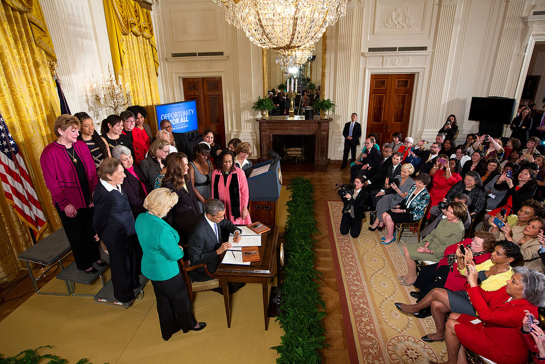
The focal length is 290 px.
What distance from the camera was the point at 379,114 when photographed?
9094mm

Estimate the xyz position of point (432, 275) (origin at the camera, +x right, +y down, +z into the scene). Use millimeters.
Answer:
(1898, 1112, 3398)

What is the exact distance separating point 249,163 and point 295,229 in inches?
53.2

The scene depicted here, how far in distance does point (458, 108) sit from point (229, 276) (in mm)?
8899

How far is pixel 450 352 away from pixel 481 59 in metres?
8.61

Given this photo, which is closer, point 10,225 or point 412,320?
point 412,320

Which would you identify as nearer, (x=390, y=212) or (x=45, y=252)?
(x=45, y=252)

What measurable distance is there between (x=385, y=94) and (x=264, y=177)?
6626 mm

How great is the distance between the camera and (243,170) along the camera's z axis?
4449mm

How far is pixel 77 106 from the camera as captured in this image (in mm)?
5492

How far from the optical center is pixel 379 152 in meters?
6.09

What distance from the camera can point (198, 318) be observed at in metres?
3.37

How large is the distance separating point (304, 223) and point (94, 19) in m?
5.94

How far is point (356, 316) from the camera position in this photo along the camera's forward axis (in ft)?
11.2

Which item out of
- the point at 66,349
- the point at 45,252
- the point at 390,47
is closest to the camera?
the point at 66,349

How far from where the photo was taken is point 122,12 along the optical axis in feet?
21.7

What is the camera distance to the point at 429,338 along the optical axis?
3.03 meters

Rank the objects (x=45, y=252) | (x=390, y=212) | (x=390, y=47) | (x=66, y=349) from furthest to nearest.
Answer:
(x=390, y=47), (x=390, y=212), (x=45, y=252), (x=66, y=349)

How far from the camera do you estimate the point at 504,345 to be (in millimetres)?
2213

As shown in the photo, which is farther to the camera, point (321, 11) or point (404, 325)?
point (321, 11)

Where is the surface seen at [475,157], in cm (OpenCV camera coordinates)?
(388, -47, 548)

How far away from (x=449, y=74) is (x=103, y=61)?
29.8 ft

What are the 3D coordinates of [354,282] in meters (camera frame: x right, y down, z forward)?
(1.14, 1.38, 3.96)
